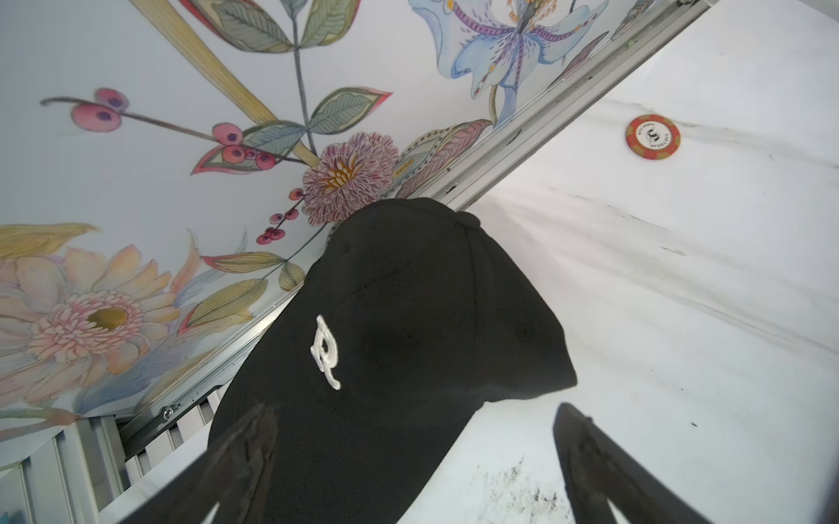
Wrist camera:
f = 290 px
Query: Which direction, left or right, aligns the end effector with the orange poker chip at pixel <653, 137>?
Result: right
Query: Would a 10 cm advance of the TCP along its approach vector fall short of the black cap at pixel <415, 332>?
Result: nope
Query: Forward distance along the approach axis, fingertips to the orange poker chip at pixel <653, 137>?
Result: 19.3 cm
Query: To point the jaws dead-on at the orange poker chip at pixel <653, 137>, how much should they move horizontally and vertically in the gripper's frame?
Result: 19.5 cm right, then 6.0 cm up
